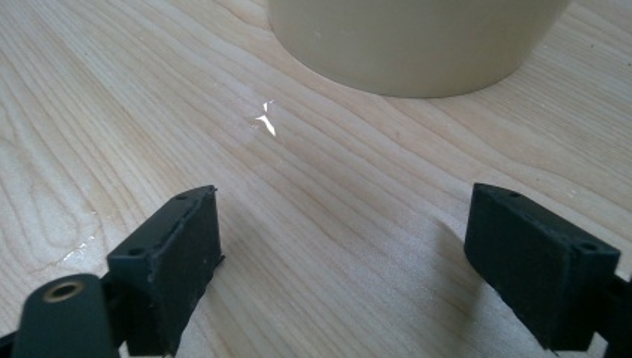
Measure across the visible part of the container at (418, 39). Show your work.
True size ≈ 10.2 cm
Edge pixels: (285, 49), (534, 49)
Size in pixels = 534 − 285 = 249 px
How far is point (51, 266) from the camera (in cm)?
10.0
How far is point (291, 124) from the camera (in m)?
0.13
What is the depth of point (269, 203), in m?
0.11
